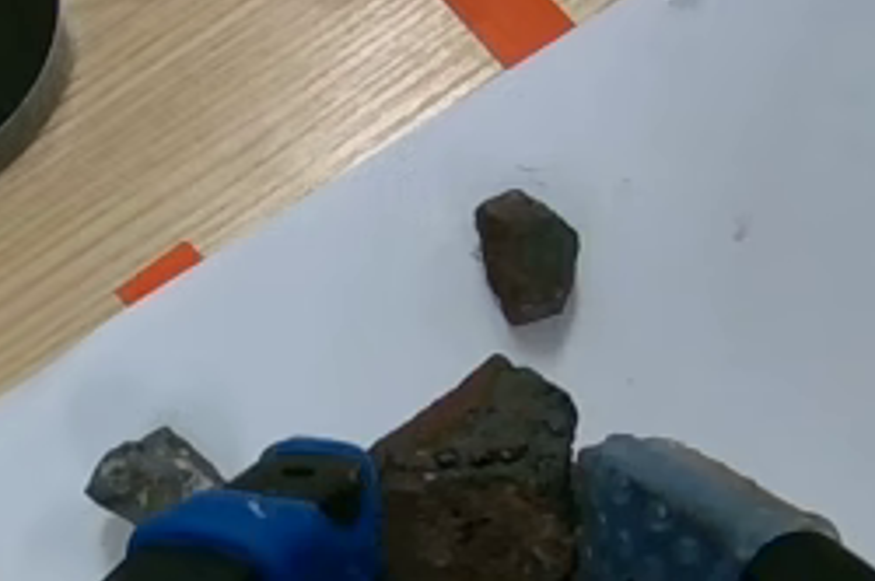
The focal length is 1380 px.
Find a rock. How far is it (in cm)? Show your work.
Pixel: (526, 236)
Edges: (515, 189), (548, 318)
Size in the image = √((548 − 515)² + (318 − 189)²) = 133 px
Actual size ≈ 2.8 cm
Distance = focal length × actual size ÷ size in the image = 1380 × 2.8 ÷ 133 = 29.1 cm
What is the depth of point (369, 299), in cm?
29.7
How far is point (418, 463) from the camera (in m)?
0.15
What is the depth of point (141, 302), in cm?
30.2
